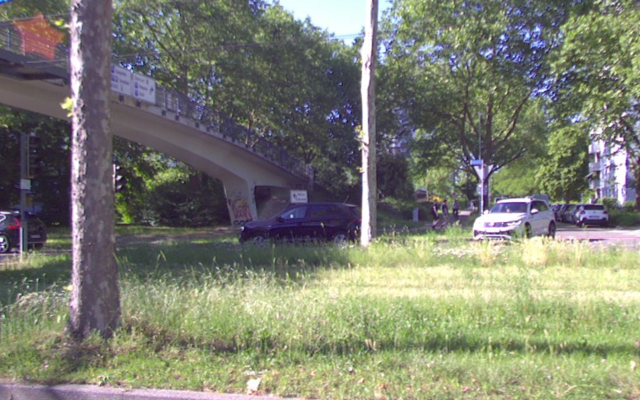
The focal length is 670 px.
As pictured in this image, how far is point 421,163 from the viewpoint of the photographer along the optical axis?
258 ft

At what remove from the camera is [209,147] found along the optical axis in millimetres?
36346

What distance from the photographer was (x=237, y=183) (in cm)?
4158

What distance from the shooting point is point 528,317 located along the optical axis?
6.88 metres

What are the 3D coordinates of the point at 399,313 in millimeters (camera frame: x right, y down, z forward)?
(866, 1199, 7245)

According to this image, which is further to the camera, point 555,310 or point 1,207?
point 1,207

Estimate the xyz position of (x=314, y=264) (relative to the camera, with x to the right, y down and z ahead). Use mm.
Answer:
(-109, 1419, 15053)

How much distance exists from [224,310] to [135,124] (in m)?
22.9

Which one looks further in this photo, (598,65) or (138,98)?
(598,65)

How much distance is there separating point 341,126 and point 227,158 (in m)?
29.7

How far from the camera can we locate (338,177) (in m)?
51.2

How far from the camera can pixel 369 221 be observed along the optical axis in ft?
57.2

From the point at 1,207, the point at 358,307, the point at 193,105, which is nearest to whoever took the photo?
the point at 358,307

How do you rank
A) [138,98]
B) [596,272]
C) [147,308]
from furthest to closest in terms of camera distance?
[138,98], [596,272], [147,308]

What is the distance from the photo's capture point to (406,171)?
2436 inches

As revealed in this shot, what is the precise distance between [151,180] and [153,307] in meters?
52.2

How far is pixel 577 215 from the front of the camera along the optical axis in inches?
1667

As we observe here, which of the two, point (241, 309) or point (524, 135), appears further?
point (524, 135)

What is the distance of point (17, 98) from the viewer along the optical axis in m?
21.8

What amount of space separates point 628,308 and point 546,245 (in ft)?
22.4

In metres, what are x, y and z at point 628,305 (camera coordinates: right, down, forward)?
(3.85, 1.27, 8.24)

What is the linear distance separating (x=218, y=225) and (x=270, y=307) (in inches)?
1617

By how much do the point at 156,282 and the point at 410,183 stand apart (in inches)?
1965
